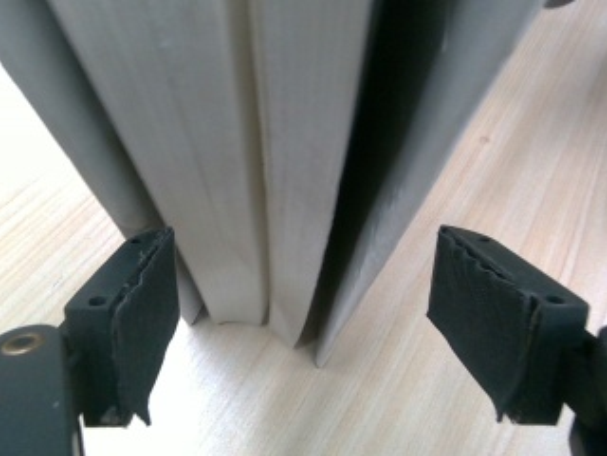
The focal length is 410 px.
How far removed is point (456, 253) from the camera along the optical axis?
88 millimetres

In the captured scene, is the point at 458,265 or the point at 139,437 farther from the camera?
the point at 139,437

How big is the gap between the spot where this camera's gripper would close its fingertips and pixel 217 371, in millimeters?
108

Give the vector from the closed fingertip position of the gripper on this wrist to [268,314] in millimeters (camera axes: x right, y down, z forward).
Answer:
(-16, 32, 76)

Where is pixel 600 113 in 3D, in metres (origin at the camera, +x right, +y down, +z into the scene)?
(0.188, -0.073, 0.279)

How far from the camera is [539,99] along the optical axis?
283mm

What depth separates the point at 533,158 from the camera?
260mm

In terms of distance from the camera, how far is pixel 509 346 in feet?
0.22

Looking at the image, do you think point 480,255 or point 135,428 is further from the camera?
point 135,428

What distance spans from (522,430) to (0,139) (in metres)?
0.33

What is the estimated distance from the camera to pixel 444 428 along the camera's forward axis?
0.19 m

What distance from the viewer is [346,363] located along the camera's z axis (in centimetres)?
19.8

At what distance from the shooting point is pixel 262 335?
0.666 feet

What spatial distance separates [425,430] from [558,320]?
146mm

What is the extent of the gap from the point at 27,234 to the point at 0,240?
0.048 ft

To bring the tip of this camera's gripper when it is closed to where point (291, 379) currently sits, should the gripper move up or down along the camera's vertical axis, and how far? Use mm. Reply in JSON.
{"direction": "down", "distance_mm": 63}

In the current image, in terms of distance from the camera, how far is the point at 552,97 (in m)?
0.28

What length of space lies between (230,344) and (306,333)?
3.8cm

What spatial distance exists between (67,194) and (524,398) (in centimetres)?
24.7

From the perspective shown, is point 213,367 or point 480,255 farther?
point 213,367

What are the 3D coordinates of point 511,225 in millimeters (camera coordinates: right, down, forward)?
(114, -2, 237)

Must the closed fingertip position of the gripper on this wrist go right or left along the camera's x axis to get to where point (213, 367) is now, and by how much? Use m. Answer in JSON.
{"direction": "left", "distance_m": 0.042}

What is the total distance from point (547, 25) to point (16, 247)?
390 mm

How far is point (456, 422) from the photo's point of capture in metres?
0.19

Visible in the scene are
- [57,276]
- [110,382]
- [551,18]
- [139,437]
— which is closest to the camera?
[110,382]

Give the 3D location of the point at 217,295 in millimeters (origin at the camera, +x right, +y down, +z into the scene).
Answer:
(-37, 28, 171)

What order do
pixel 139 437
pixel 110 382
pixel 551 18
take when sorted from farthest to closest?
pixel 551 18 > pixel 139 437 > pixel 110 382
